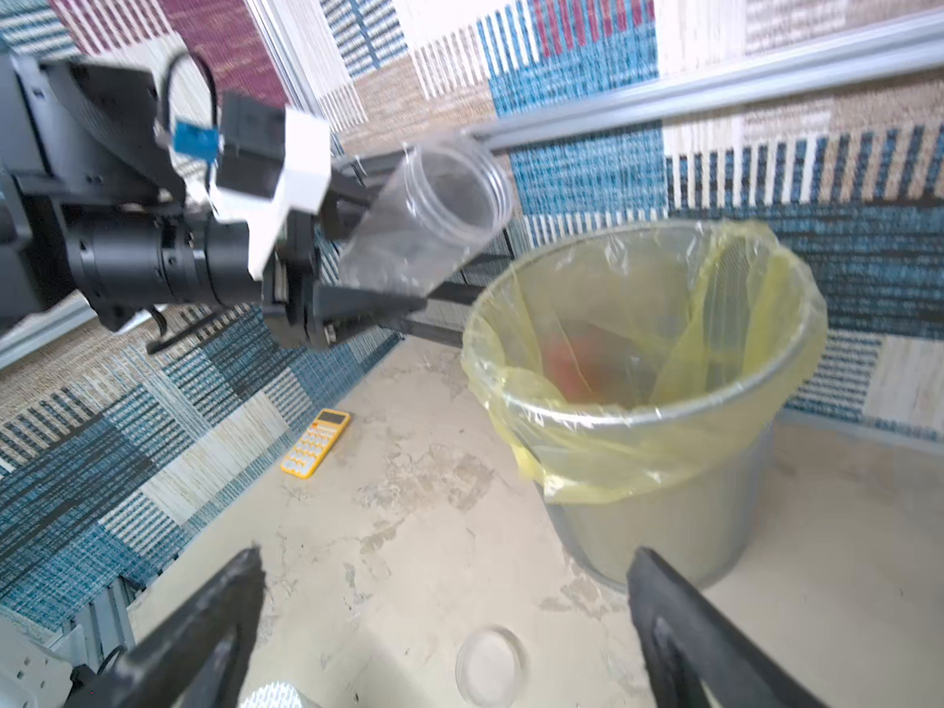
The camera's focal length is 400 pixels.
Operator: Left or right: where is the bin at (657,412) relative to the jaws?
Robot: right
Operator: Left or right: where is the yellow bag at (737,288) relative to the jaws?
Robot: right
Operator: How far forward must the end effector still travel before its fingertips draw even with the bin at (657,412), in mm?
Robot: approx. 140 millimeters
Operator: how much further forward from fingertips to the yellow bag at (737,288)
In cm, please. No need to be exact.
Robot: approx. 28 centimeters
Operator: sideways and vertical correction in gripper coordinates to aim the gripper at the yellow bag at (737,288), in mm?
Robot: right: 257 millimeters, down: 30 millimeters
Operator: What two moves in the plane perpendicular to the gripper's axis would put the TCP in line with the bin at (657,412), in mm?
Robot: right: 125 millimeters, down: 55 millimeters
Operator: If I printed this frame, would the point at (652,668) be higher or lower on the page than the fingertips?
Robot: lower
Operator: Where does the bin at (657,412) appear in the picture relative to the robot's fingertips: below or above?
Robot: above
